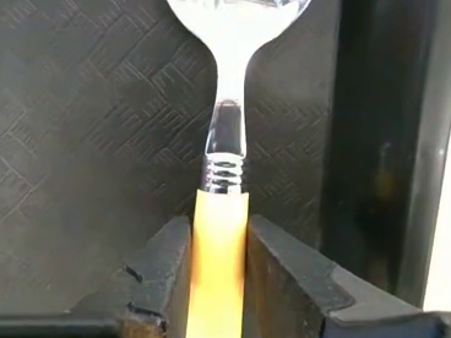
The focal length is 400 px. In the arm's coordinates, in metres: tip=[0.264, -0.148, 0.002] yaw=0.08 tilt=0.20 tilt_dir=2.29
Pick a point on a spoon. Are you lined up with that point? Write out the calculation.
Spoon: pixel (239, 16)
Spot straight below the gripper: (221, 230)
Offset right in the picture ≈ 0.003 m
Offset up in the picture ≈ 0.056 m
Picture right, in the arm's axes = (cos(yaw), sin(yaw)) = (cos(0.08), sin(0.08)) = (0.997, 0.080)
Picture up, in the arm's axes = (-sin(yaw), cos(yaw)) = (-0.080, 0.997)
Move = offset right · picture right + offset up · picture up = 0.003 · (0.997, 0.080) + 0.056 · (-0.080, 0.997) = (-0.001, 0.056) m
Target = tip + move = (0.264, -0.148) + (-0.001, 0.056) = (0.263, -0.092) m
Length of the move = √((-0.001)² + 0.056²) = 0.056 m
Lined up (within 0.02 m)? 0.056 ≥ 0.02, so no
